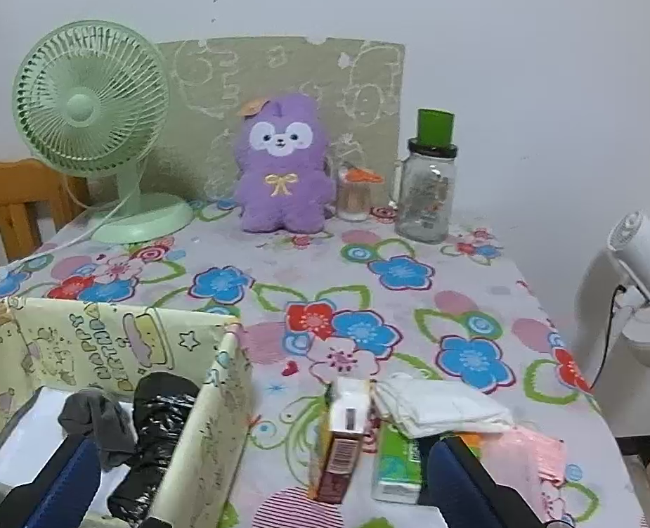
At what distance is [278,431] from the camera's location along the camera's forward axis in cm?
29.9

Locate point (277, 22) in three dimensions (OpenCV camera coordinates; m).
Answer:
(-0.061, -0.384, 0.605)

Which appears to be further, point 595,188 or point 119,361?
point 595,188

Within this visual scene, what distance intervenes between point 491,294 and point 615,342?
404 mm

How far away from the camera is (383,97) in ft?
2.17

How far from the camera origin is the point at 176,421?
23.8 centimetres

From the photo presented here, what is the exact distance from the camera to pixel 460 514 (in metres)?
0.09

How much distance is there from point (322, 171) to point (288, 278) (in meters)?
0.20

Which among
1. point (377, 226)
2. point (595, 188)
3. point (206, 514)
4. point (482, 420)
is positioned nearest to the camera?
point (206, 514)

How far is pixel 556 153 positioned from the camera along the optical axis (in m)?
0.69

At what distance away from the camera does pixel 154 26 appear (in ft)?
1.96

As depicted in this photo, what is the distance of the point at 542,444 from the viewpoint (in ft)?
0.93

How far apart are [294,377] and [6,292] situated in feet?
1.29

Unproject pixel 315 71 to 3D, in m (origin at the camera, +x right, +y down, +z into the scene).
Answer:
(-0.007, -0.308, 0.644)

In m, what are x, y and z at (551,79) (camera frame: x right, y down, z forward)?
(0.396, -0.325, 0.626)

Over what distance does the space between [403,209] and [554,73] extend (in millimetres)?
386

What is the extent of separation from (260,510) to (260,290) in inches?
10.63

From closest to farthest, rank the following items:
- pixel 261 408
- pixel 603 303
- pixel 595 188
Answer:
pixel 261 408, pixel 595 188, pixel 603 303

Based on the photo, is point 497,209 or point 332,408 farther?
point 497,209

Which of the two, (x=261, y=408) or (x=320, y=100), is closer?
(x=261, y=408)

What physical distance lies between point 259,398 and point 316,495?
0.346 feet

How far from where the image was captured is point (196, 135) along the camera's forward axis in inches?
27.12

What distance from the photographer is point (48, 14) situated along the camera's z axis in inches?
22.19
